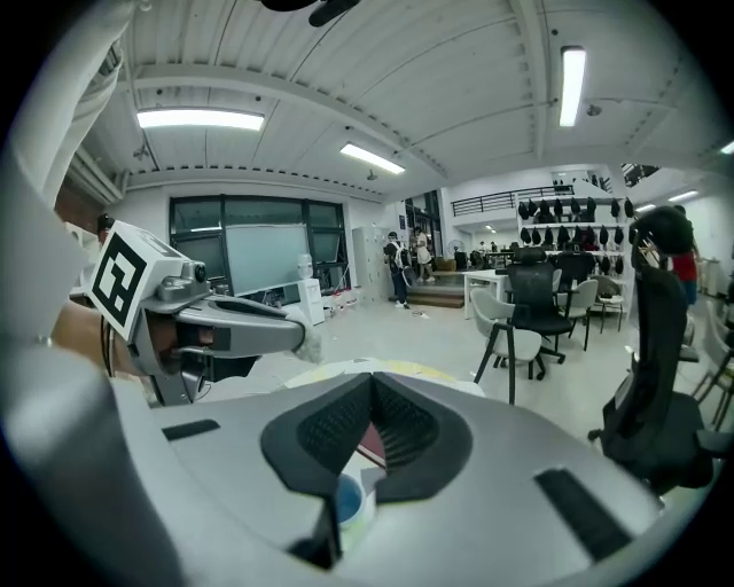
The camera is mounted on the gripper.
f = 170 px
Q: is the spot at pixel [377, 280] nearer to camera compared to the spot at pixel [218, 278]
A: no
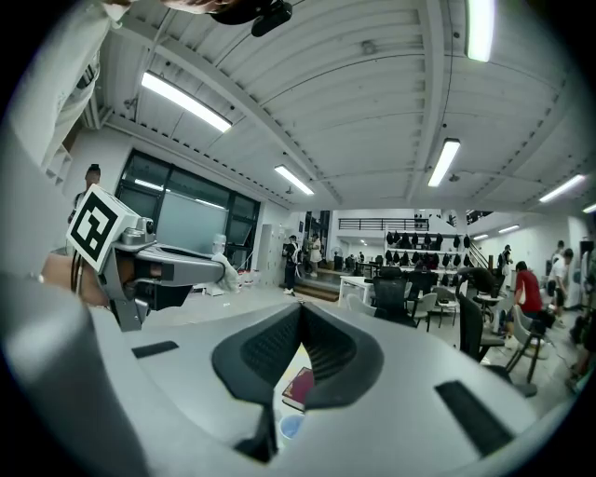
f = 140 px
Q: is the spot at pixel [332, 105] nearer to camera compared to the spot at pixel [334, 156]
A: yes
